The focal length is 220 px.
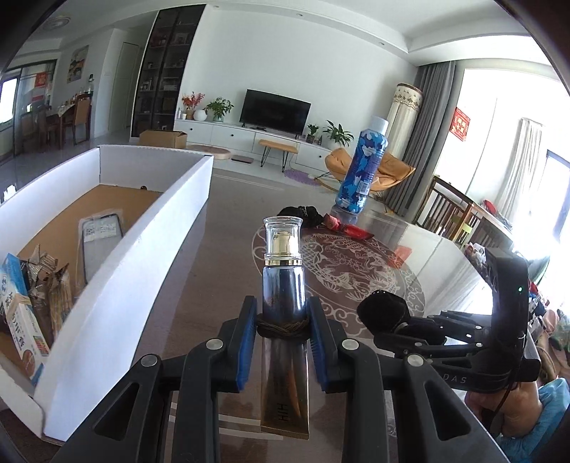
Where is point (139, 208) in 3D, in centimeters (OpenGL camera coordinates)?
(-25.9, 7.1, -34.4)

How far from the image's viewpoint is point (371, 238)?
0.472 m

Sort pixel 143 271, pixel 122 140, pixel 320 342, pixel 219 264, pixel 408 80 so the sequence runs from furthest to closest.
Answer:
pixel 122 140 → pixel 408 80 → pixel 219 264 → pixel 143 271 → pixel 320 342

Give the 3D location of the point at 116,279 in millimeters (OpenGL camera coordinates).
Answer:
(-119, -24, -128)

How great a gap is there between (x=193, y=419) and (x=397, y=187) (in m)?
3.100

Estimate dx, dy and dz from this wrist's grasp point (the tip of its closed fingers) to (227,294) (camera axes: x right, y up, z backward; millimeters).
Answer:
(-65, -25, -135)

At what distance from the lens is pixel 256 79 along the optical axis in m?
2.315

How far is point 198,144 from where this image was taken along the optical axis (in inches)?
104.68

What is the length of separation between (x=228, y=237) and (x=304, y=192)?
367mm

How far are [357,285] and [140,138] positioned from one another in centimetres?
316.4

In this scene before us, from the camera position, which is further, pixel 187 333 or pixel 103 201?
pixel 103 201

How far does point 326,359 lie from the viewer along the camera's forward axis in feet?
0.231

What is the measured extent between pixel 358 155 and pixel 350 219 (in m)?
0.180

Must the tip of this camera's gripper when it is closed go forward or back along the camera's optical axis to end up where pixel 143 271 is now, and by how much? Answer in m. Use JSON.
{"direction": "forward", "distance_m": 0.049}

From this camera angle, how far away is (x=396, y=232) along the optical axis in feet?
1.976

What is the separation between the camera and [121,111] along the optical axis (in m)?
2.984

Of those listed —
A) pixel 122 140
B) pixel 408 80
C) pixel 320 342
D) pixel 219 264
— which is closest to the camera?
pixel 320 342

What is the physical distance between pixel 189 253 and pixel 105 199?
0.247m

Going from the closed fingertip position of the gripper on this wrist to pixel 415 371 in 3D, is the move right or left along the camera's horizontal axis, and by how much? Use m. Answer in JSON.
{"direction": "right", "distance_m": 0.048}

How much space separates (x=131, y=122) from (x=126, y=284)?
370.1 cm

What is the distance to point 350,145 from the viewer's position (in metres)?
2.738

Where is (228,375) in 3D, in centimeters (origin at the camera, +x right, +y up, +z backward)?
(-1.7, -4.4, -6.5)

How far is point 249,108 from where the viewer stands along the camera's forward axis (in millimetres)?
2531

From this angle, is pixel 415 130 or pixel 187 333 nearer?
pixel 187 333

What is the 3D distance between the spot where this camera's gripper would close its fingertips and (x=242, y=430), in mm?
124

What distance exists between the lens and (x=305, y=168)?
279.7 centimetres

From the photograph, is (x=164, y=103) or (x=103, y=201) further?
(x=164, y=103)
